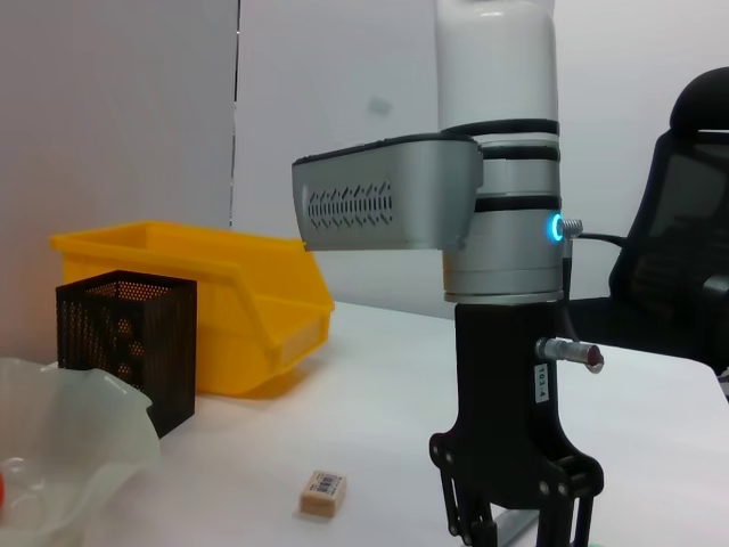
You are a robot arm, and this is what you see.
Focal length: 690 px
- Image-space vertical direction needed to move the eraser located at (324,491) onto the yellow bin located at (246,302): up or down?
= up
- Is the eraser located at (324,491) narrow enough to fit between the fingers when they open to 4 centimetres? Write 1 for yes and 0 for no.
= 1
